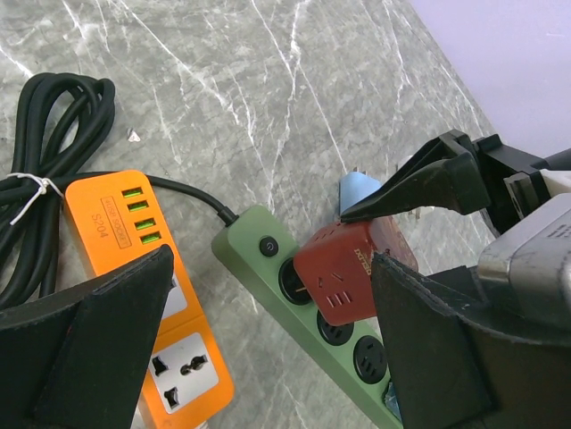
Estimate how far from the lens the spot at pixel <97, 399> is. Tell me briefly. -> Its depth is about 9.2 cm.
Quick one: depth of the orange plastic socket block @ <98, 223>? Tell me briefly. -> The depth is 20.3 cm.
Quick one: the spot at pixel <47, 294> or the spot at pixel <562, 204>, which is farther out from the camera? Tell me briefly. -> The more distant is the spot at pixel <47, 294>.
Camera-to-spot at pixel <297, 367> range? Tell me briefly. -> Depth: 27.6 cm.
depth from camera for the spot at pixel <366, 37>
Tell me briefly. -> Maybe 50.2 cm.
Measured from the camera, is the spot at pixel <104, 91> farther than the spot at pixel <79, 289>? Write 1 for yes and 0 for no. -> 1
